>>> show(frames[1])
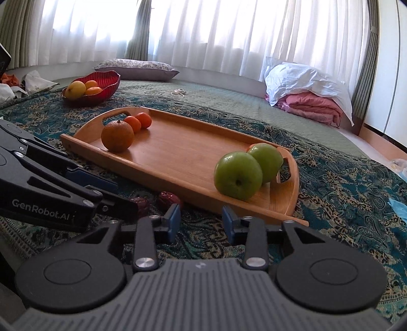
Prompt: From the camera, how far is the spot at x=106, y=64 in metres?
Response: 1.21 meters

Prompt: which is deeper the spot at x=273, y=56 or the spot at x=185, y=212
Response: the spot at x=273, y=56

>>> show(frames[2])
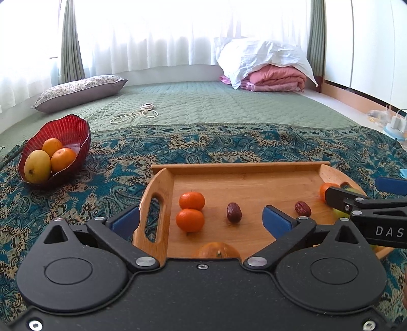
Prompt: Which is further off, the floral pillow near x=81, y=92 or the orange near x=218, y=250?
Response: the floral pillow

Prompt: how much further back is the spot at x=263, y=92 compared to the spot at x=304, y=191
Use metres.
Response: 0.92 meters

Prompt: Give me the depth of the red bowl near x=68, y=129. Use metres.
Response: 0.42 meters

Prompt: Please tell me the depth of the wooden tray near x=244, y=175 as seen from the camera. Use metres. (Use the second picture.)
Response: 0.35 meters

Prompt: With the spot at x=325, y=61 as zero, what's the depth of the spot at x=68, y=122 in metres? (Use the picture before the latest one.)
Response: -0.91 meters

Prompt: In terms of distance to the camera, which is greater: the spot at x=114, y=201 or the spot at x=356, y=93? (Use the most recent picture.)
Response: the spot at x=356, y=93

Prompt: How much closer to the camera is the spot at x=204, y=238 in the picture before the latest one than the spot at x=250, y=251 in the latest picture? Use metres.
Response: 0.04 meters

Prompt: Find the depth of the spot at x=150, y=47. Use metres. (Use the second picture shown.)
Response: 1.35 meters

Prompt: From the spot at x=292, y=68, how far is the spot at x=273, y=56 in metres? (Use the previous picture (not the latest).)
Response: 0.30 meters

